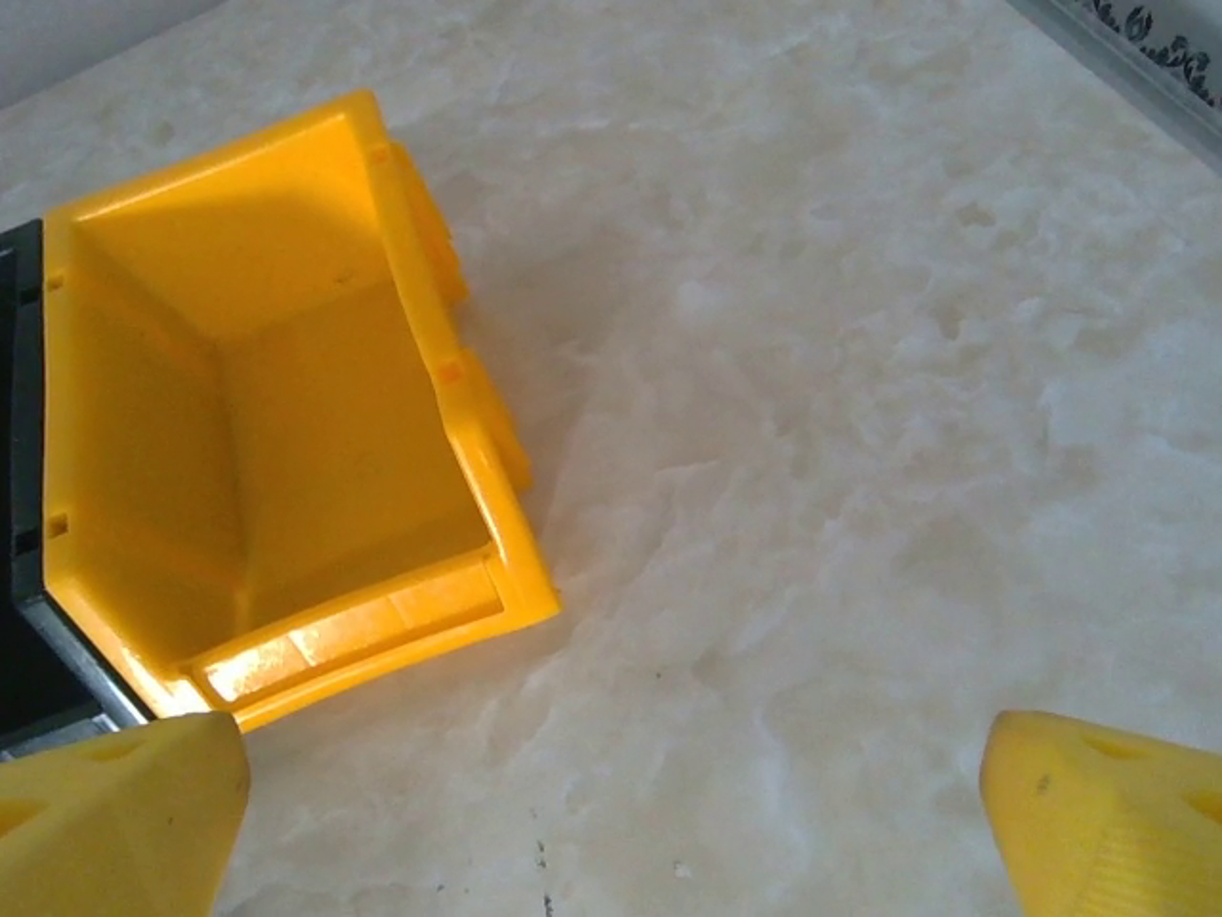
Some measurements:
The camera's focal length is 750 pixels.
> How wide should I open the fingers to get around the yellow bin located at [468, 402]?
Around 12cm
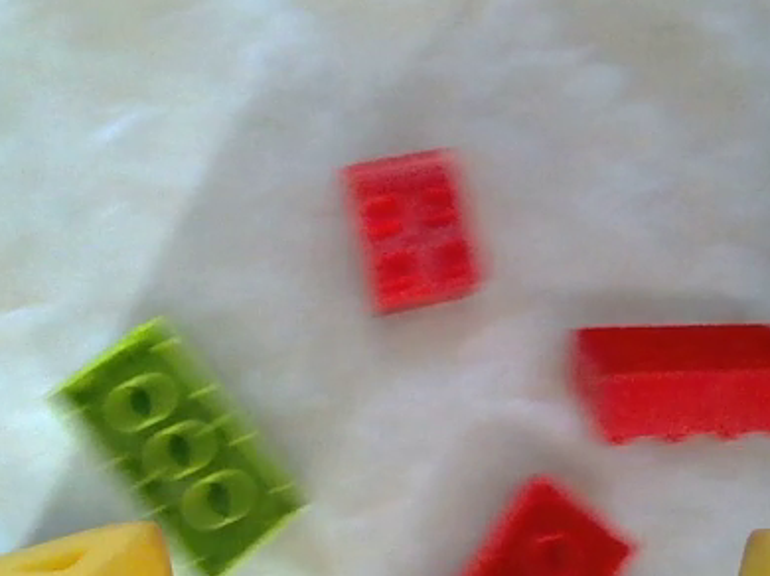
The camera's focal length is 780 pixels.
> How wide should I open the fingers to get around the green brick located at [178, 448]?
Around 3cm
